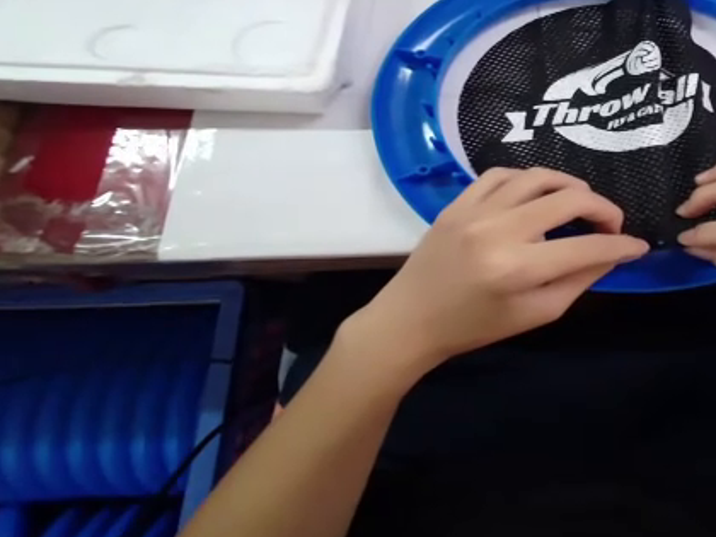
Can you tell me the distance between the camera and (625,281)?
27.2 centimetres

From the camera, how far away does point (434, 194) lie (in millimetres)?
316

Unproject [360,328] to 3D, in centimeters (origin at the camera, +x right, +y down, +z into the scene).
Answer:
(0.5, 3.7, 30.8)

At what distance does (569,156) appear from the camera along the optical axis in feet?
0.985

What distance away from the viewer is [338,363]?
0.318m

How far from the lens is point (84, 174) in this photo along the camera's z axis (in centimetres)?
39.3

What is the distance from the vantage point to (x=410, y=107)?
1.048 ft

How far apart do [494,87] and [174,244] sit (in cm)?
21.3

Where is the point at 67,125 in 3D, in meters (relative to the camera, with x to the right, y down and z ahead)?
(-0.162, -0.118, 0.401)

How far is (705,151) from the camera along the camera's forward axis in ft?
0.860

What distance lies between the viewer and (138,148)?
1.267 ft

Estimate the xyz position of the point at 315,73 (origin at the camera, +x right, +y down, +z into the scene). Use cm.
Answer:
(-2.6, -14.0, 31.4)

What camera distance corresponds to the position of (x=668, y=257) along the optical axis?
26.2 cm
